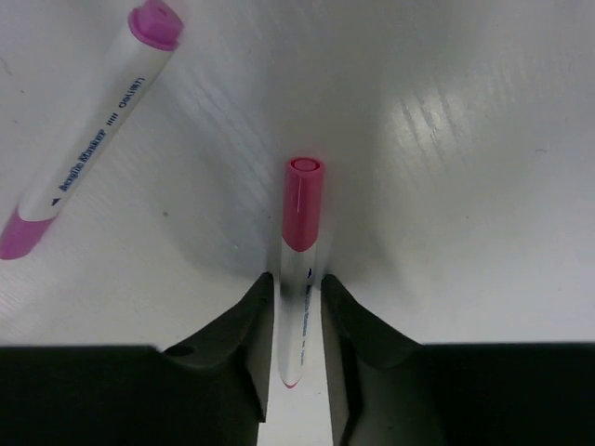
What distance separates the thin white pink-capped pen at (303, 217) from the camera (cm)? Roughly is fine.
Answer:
roughly 12 cm
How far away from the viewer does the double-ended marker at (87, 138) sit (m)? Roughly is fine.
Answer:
roughly 0.11 m
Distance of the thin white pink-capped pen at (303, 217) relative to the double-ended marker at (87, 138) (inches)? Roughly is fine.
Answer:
roughly 3 in
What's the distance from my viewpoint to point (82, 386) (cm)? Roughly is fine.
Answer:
roughly 3 cm
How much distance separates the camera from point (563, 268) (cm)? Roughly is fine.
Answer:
roughly 13 cm
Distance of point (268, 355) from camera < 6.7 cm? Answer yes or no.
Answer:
no
